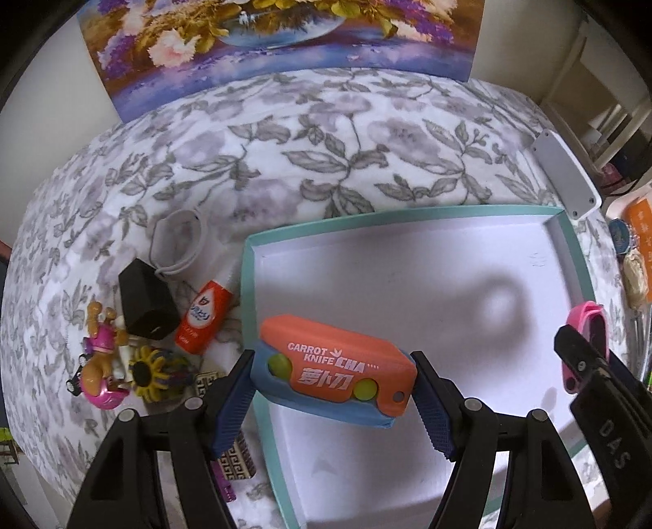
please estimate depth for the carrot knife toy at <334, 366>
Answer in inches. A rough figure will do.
The camera is 4 inches from the carrot knife toy at <334, 366>.
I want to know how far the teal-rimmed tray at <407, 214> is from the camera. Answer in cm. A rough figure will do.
About 16 centimeters from the camera.
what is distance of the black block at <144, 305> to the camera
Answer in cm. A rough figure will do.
13 centimeters or so.
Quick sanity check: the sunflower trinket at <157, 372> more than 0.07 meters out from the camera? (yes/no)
Yes
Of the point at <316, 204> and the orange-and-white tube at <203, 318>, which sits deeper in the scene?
The point at <316, 204>, it's more distant.
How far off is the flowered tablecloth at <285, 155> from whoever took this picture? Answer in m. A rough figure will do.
Close to 0.21 meters.
